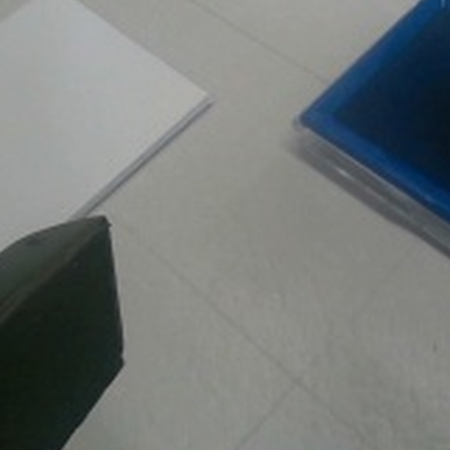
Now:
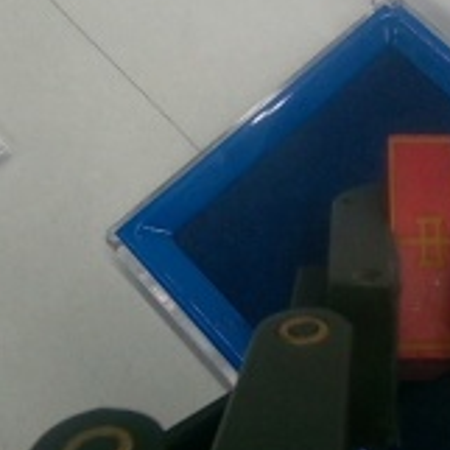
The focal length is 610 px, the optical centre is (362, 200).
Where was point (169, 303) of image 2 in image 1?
[335, 150]
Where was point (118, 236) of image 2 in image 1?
[300, 120]
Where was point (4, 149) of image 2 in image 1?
[209, 100]
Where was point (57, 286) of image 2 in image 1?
[256, 169]
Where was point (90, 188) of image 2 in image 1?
[267, 115]
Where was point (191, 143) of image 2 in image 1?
[325, 83]
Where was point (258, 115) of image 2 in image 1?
[372, 49]
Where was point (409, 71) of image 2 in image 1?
out of view
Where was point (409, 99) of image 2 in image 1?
out of view
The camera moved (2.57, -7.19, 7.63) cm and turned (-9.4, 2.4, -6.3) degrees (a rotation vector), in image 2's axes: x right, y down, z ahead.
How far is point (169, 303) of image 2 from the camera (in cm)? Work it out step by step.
Same point in image 1: (335, 150)
Lens distortion: small
With the camera's turn undone = (335, 150) rotated by (9.4, -2.4, 6.3) degrees = (320, 43)
Shift in y = 43 − 303 = -260 px
Pixels from centre = 43 − 200 = -157 px
Depth = (focal length × move down − pixels from centre × move ahead) / shift = (610 × (-7.19) − (-157) × 7.63) / (-260) = (-4385.9 − (-1197.91)) / (-260) = -3187.99 / (-260) = 12.3 cm
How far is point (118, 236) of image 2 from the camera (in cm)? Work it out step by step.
Same point in image 1: (300, 120)
Lens distortion: small
With the camera's turn undone = (300, 120) rotated by (9.4, -2.4, 6.3) degrees = (286, 6)
Shift in y = 6 − 236 = -230 px
Pixels from centre = 6 − 200 = -194 px
Depth = (focal length × move down − pixels from centre × move ahead) / shift = (610 × (-7.19) − (-194) × 7.63) / (-230) = (-4385.9 − (-1480.22)) / (-230) = -2905.68 / (-230) = 12.6 cm
